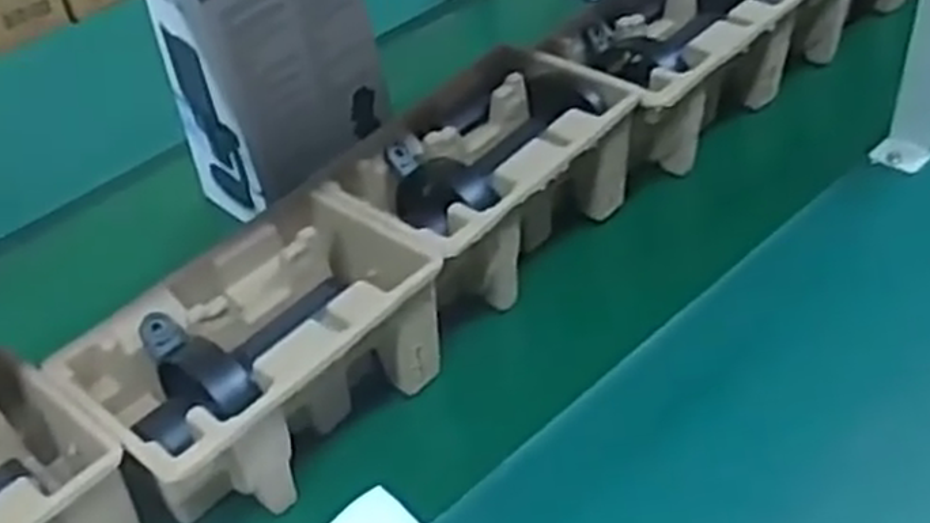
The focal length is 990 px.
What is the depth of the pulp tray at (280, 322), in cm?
66.3
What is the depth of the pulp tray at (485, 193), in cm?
77.0
